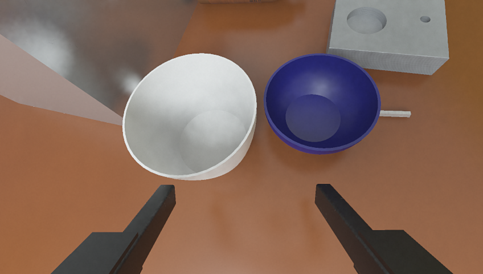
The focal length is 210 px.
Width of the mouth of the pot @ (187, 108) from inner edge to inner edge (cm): 10
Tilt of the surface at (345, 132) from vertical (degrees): 46
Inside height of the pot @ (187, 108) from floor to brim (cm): 7
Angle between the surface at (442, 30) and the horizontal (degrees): 0
